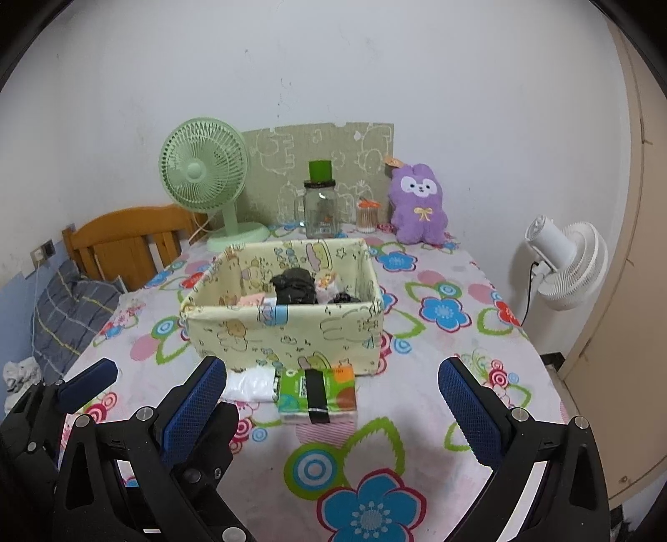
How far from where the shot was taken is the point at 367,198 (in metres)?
0.662

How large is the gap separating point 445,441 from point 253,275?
12.44 inches

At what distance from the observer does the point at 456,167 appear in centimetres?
58.7

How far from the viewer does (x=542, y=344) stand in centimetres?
90.5

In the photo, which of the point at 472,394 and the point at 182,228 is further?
the point at 182,228

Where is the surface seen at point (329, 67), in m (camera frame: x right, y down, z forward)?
(-0.006, -0.552, 0.477)

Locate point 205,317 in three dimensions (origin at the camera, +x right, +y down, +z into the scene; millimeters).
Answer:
(-114, 28, 212)

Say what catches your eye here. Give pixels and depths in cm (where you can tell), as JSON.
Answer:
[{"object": "tissue pack", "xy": [334, 396], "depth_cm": 21.9}, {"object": "fabric basket", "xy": [288, 334], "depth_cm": 22.6}, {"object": "desk fan", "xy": [204, 175], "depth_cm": 43.5}, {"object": "white tablecloth", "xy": [438, 396]}, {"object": "plush rabbit", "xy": [418, 204], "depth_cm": 53.6}]

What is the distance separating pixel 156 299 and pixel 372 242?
0.475m

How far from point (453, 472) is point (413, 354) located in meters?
0.150

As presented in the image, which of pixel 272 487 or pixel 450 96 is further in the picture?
pixel 450 96

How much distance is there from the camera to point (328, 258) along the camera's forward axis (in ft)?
1.130

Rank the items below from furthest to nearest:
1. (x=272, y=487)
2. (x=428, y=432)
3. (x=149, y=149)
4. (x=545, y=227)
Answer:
(x=149, y=149)
(x=545, y=227)
(x=428, y=432)
(x=272, y=487)

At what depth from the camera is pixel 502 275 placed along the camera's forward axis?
29.05 inches

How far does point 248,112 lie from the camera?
550 millimetres

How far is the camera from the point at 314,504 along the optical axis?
0.485 ft

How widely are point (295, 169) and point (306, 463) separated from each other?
0.651m

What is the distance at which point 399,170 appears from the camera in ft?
1.890
